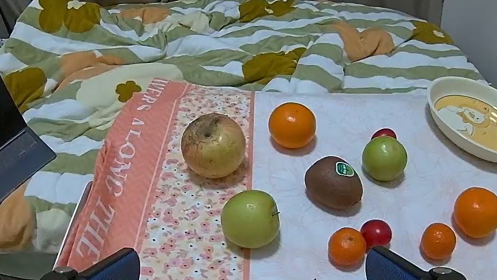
> Sliding the orange at pixel column 476, row 213 straight sideways in the image until it meets the green apple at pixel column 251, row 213, which direction would it travel: left or right?
left
> If the orange at pixel column 476, row 213 were spun around to face directly toward the green apple, which side of the picture would it be facing, right or left?
left
